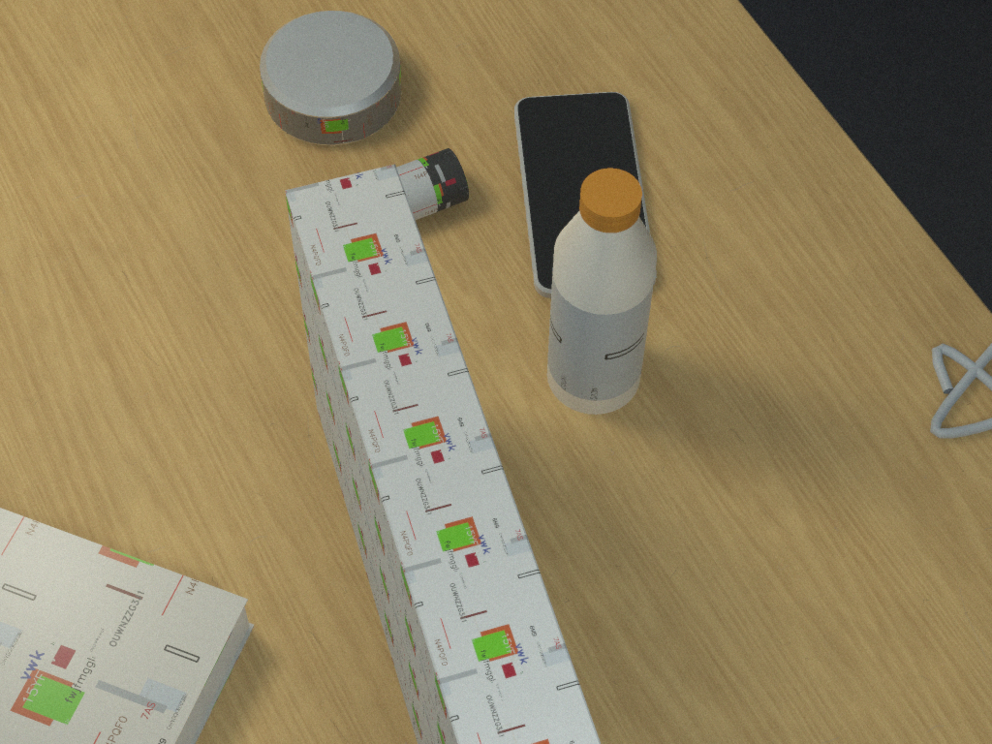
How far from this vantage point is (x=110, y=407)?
1033mm

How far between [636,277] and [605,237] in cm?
3.2

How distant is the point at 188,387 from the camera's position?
104.0 cm

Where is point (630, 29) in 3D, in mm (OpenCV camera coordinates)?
(86, -218, 1184)

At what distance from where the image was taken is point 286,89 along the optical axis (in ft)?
3.642

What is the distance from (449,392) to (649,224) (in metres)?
0.332

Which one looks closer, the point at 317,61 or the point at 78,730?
the point at 78,730

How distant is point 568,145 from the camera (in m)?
1.123

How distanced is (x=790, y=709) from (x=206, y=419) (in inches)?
13.88

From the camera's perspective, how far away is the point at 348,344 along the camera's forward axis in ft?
2.685

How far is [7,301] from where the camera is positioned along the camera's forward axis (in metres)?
1.070

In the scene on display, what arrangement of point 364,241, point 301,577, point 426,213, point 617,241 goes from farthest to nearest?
point 426,213
point 301,577
point 617,241
point 364,241

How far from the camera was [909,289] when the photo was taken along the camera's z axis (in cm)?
107.9

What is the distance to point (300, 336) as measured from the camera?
3.475 feet

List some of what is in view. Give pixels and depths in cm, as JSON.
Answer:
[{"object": "bottle", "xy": [601, 296], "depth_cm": 93.5}]

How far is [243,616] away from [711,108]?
1.439 feet

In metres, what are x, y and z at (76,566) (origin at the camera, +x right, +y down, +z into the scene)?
(-0.214, 0.099, 0.946)

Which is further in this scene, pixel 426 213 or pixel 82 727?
pixel 426 213
